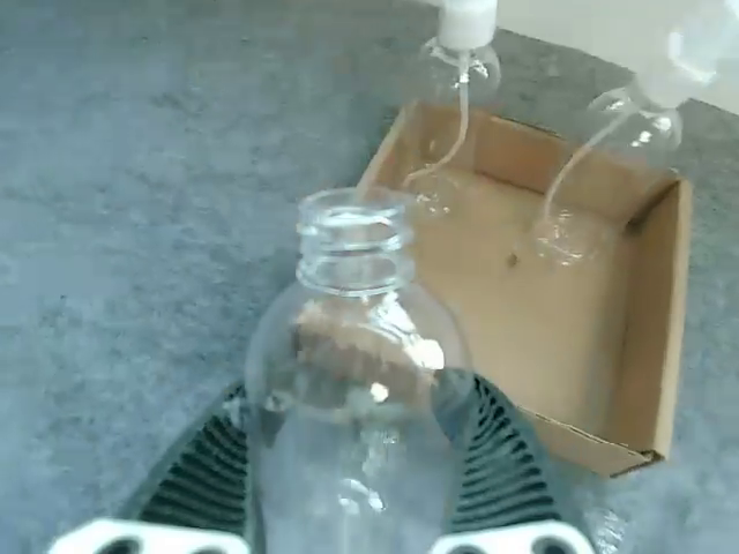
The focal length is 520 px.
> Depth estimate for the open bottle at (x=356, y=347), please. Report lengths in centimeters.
It's 8.7 cm away.
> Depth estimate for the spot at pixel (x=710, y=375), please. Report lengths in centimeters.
It's 25.6 cm away.
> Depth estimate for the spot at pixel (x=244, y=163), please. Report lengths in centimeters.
It's 30.8 cm away.
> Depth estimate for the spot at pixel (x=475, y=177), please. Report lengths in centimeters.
It's 31.5 cm away.
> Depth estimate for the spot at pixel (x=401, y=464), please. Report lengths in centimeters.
It's 9.2 cm away.
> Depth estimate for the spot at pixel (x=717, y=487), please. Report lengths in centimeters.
It's 22.6 cm away.
